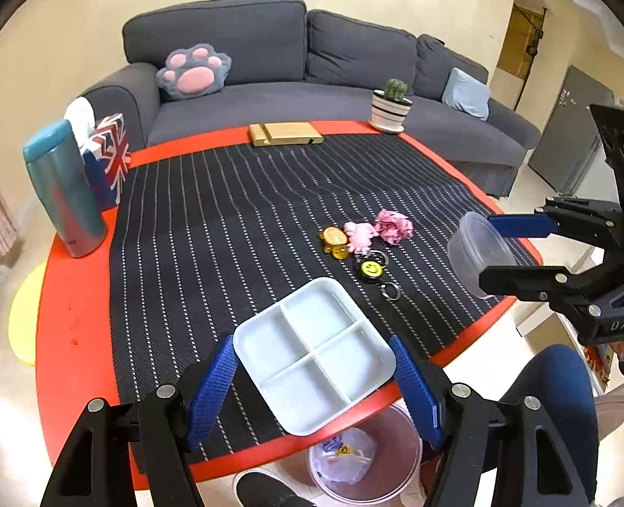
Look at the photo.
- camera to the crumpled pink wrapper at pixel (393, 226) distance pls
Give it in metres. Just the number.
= 0.287
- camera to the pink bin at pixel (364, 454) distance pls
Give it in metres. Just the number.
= 0.472
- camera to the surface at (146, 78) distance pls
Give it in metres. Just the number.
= 0.578
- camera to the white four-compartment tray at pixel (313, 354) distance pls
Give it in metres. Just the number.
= 0.106
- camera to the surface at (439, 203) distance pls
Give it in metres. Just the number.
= 0.384
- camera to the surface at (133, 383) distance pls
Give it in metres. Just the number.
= 0.157
